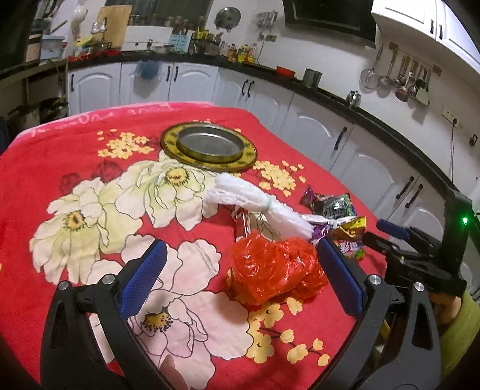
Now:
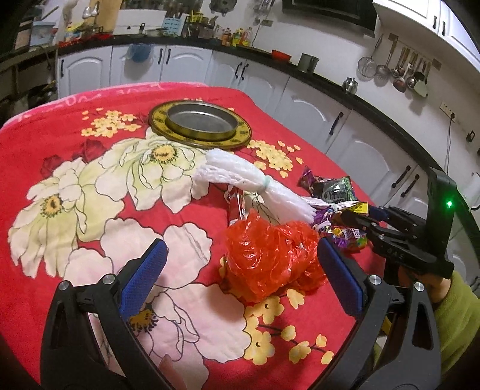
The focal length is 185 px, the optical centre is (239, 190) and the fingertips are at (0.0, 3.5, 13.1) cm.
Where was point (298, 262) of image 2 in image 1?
[295, 273]
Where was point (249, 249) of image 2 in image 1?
[250, 261]
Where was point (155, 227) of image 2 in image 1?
[170, 242]
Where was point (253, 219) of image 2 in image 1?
[253, 238]
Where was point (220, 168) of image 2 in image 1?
[228, 191]
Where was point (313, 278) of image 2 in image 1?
[310, 288]
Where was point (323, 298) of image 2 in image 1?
[320, 305]
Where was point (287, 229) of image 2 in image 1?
[285, 245]
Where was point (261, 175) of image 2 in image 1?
[264, 197]
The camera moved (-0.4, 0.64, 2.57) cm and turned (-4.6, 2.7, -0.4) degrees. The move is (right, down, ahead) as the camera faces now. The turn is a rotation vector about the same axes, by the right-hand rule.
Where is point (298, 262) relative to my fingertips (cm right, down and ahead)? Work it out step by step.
Same point in image 1: (295, 273)
Lens distortion: noticeable, but triangulation still works here
Corrected for the turn = (295, 273) rotated by (4.6, -2.7, 0.4) degrees = (284, 255)
Parallax in x = 284 - 298 = -14 px
Pixels from centre = 284 - 239 = 45 px
Depth = (focal length × move right - pixels from centre × move ahead) / parallax = (185 × (-0.4) - 45 × 2.57) / (-14) = (-74 - 115.65) / (-14) = -189.65 / (-14) = 13.5 cm
Right of the camera ≈ 4.7 cm
Down from the camera ≈ 5.8 cm
From the fingertips = (right, down, depth) - fingertips = (4.7, 5.8, 13.5) - (0.0, 3.5, 13.1) = (4.7, 2.3, 0.4) cm
Is that point where the fingertips would close? no
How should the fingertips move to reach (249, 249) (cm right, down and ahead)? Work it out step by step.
Same point in image 1: (250, 261)
Lens distortion: small
Corrected for the turn = (250, 261) rotated by (4.6, -2.7, 0.4) degrees = (241, 244)
Parallax in x = 241 - 249 = -8 px, too small to triangulate
Depth ≈ 10.3 cm
Right of the camera = (x - centre x) × depth / focal length = (249 - 239) × 10.3 / 185 = 0.6 cm
Down from the camera = (y - centre y) × depth / focal length = (249 - 190) × 10.3 / 185 = 3.3 cm
From the fingertips = (right, down, depth) - fingertips = (0.6, 3.3, 10.3) - (0.0, 3.5, 13.1) = (0.6, -0.2, -2.8) cm
Is that point where the fingertips would close? maybe
